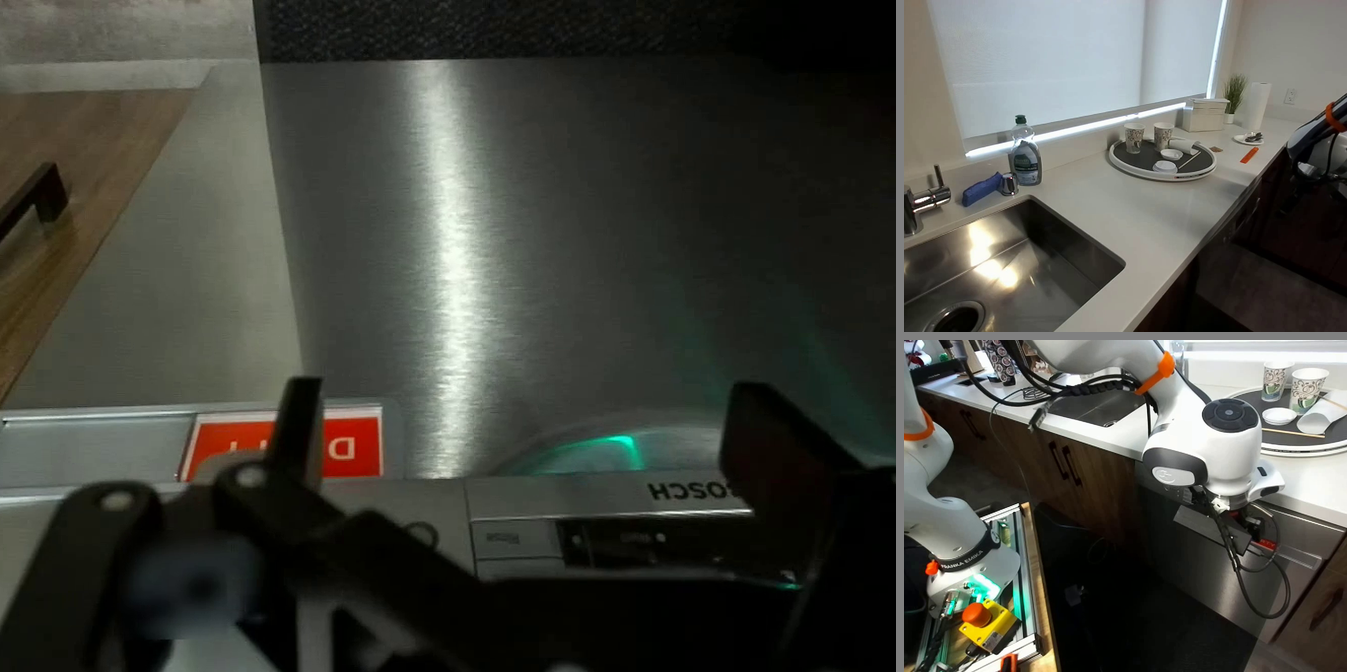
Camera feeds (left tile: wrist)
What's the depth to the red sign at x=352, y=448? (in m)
0.299 metres, roughly.
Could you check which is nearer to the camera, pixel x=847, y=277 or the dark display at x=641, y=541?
It looks like the dark display at x=641, y=541 is nearer.
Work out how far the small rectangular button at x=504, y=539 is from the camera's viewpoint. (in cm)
25.5 centimetres.
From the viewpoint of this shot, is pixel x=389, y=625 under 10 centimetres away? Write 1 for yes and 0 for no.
1
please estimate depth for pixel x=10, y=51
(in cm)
Maybe 83.2 centimetres.
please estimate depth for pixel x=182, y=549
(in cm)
Roughly 10.7 centimetres from the viewpoint.
